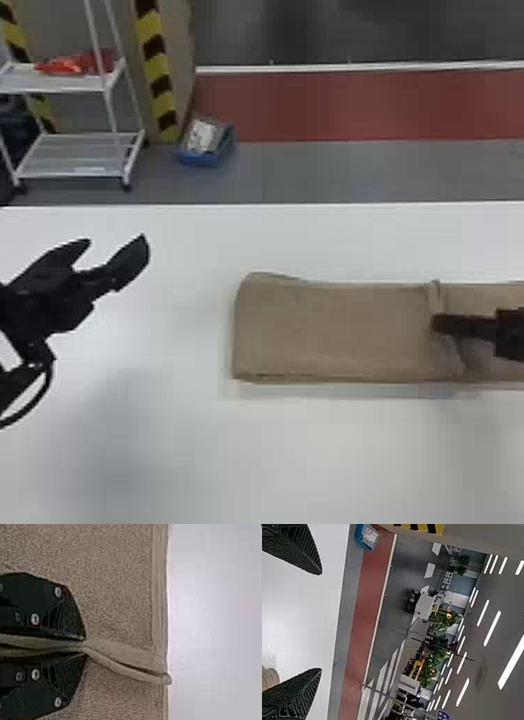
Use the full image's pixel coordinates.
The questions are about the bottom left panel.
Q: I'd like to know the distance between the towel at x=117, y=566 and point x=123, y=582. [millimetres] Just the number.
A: 16
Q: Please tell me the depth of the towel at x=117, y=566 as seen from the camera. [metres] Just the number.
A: 0.266
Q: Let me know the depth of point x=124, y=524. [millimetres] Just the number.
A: 292
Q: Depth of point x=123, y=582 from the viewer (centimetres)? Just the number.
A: 26.1
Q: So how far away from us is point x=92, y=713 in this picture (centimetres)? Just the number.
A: 20.1
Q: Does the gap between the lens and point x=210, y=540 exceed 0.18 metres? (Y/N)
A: Y.
